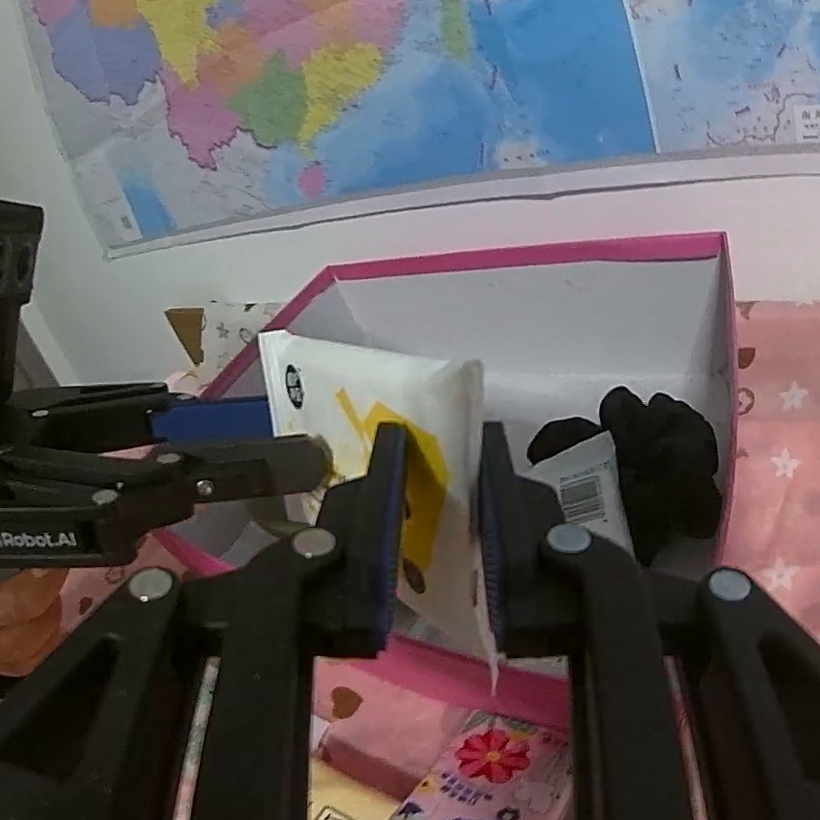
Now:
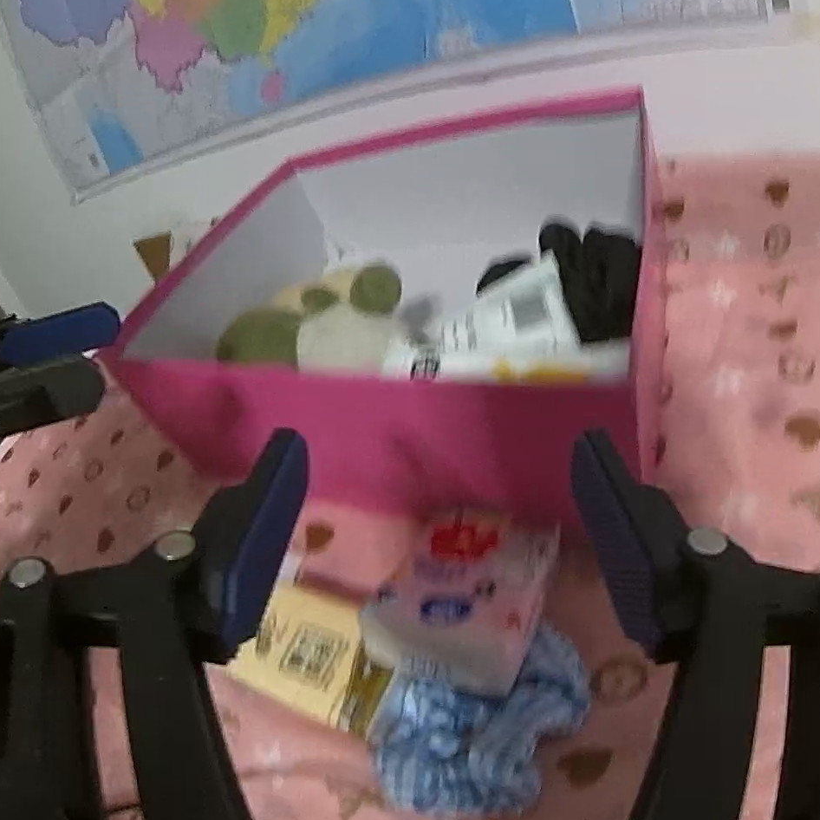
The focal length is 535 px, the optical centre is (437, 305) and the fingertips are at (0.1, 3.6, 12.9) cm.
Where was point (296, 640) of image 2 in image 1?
[320, 817]
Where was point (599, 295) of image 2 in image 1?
[660, 485]
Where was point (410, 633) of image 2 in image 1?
out of view
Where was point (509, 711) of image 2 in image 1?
out of view
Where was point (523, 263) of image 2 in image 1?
[579, 438]
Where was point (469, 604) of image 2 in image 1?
out of view
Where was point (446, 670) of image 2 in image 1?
out of view
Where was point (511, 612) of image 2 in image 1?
out of view
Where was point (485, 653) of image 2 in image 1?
out of view
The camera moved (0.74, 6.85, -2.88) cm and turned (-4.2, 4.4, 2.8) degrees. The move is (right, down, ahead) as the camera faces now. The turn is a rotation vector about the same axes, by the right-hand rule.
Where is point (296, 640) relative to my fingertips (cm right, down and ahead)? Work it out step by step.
In image 1: (320, 817)
Lens distortion: too large to triangulate
Depth by eye ≈ 17.8 cm
Right of the camera ≈ -5.7 cm
Down from the camera ≈ 13.4 cm
From the fingertips = (right, down, depth) - fingertips = (-5.7, 13.4, 17.8) - (0.1, 3.6, 12.9) = (-5.8, 9.8, 4.9) cm
Between the fingers? no
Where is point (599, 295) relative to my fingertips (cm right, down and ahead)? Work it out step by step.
In image 1: (660, 485)
Lens distortion: too large to triangulate
Depth by eye ≈ 25.7 cm
Right of the camera ≈ 8.0 cm
Down from the camera ≈ -0.5 cm
From the fingertips = (right, down, depth) - fingertips = (8.0, -0.5, 25.7) - (0.1, 3.6, 12.9) = (7.9, -4.1, 12.8) cm
Between the fingers? no
